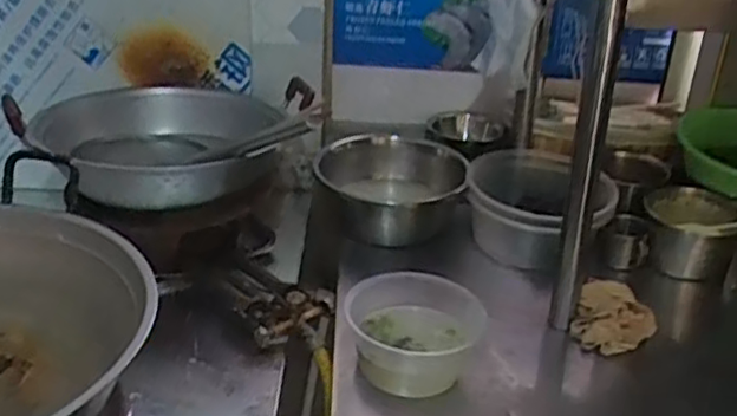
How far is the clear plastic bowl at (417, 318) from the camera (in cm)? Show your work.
Edges: (345, 317), (487, 317)
Physical span ~ 17.7 cm
Span in pixels = 487 - 345 = 142 px
Focal length ~ 760 px
Distance from the camera = focal length * physical span / span in pixels = 760 * 17.7 / 142 = 94.7 cm
